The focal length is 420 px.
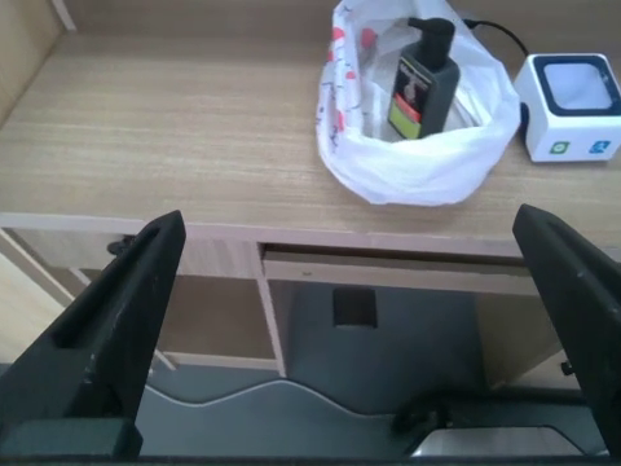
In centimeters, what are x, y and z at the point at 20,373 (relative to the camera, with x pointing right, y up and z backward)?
(-5.2, -2.5, -7.4)

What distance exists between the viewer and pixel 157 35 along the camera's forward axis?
0.60 meters

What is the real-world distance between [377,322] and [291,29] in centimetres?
75.7

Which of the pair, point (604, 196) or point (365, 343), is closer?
point (604, 196)

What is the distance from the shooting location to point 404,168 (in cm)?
37.8

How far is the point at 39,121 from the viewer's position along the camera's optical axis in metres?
0.50

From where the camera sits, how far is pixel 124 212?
16.87 inches

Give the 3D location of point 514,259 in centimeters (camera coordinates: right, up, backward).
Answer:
(23.8, -3.1, -49.5)

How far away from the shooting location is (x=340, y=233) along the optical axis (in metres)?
0.42

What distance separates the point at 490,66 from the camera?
1.657 feet

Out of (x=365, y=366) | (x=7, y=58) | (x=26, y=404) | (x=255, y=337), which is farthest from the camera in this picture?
(x=365, y=366)

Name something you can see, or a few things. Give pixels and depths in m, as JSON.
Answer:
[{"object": "bag", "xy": [413, 110], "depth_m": 0.454}]

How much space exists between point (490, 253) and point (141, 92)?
1.487 ft

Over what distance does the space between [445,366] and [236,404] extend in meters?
0.52

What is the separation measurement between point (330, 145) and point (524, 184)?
0.716ft

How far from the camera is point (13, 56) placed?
515 millimetres

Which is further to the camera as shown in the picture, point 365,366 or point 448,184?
point 365,366

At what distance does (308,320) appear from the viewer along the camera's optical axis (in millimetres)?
1119
